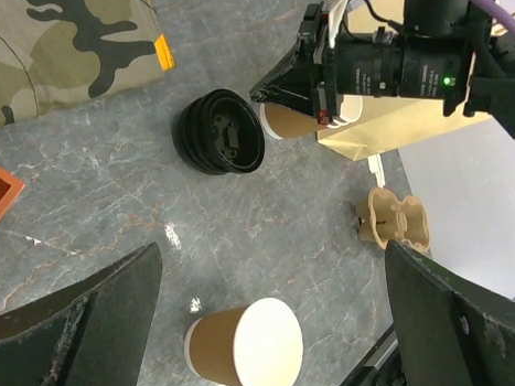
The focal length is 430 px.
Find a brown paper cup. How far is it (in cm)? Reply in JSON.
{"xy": [246, 347], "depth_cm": 37.0}
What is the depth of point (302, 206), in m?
0.625
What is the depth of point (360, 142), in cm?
69.0
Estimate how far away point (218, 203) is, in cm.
50.7
